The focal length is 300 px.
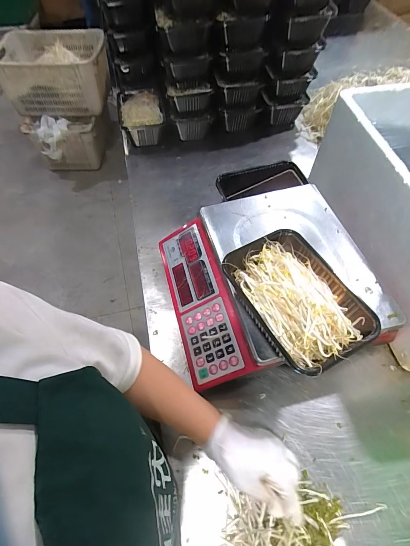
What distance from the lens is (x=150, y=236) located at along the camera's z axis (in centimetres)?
67.1

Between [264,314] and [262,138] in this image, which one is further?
[262,138]

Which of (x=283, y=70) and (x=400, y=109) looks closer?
(x=400, y=109)

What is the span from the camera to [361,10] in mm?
1285

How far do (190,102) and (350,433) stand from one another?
766mm

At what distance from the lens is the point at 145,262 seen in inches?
23.96

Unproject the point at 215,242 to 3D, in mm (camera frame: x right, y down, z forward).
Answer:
(17, -48, 530)

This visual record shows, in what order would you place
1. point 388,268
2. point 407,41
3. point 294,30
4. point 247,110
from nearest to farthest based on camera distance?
point 388,268 < point 294,30 < point 247,110 < point 407,41

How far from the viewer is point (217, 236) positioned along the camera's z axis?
1.753ft

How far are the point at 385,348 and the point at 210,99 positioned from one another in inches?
26.29

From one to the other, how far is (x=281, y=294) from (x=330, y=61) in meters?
1.077

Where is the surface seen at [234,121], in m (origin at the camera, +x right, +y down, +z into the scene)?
(0.074, -0.390, 0.832)

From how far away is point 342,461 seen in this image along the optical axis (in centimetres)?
41.3

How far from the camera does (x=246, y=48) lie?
2.300ft

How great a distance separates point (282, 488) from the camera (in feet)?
1.056

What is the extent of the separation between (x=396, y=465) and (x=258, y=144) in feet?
2.432

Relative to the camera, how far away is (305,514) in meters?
0.361

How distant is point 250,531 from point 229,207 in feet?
1.572

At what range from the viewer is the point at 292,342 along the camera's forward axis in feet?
1.162

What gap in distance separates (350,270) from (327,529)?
346 mm

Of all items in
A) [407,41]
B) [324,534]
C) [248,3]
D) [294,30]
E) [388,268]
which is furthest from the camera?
[407,41]

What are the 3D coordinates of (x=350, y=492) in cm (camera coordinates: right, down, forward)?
(19.6, 29.8, 39.1)

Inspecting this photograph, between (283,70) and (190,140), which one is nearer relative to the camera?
(283,70)
